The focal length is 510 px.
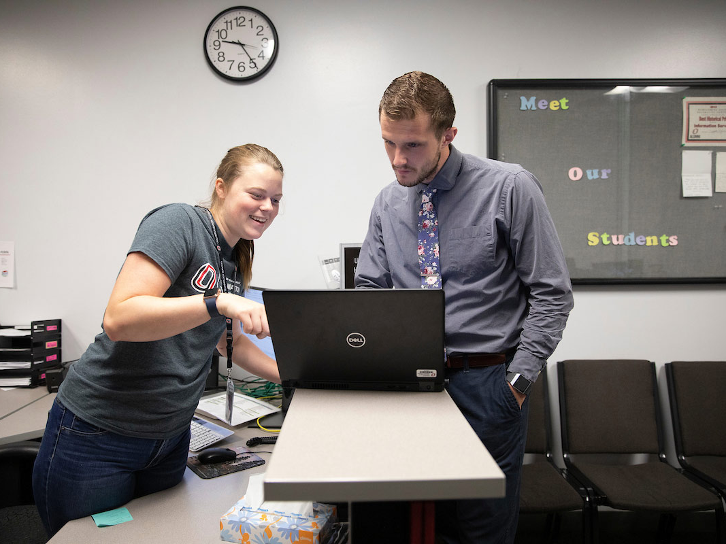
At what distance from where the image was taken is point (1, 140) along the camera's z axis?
255 centimetres

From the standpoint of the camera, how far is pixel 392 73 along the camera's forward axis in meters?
2.56

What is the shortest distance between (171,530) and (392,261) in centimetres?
86

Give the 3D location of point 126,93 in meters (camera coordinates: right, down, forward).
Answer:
(-1.20, -0.91, 2.55)

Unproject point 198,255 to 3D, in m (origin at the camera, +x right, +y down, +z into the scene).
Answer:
(-0.40, -0.04, 1.22)

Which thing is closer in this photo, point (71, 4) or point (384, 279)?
point (384, 279)

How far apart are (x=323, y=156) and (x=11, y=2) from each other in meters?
1.74

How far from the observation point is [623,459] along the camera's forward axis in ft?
8.38

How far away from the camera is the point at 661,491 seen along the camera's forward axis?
211 cm

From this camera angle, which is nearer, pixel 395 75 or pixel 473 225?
pixel 473 225

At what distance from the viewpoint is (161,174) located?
8.46ft

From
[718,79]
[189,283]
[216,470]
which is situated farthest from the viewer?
[718,79]

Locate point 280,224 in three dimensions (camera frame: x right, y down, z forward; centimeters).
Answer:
(-43, -24, 261)

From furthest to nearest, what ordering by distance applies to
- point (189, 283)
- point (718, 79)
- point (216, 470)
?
point (718, 79) > point (216, 470) > point (189, 283)

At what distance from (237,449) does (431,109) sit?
1.19 metres

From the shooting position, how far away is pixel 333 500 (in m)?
0.64

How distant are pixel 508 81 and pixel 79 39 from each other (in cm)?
215

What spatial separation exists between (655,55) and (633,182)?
65cm

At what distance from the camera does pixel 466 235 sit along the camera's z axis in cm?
135

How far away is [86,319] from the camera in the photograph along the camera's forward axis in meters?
2.60

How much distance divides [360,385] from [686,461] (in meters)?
2.29

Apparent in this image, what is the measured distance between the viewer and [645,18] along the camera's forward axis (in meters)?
2.55

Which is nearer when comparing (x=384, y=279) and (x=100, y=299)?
(x=384, y=279)
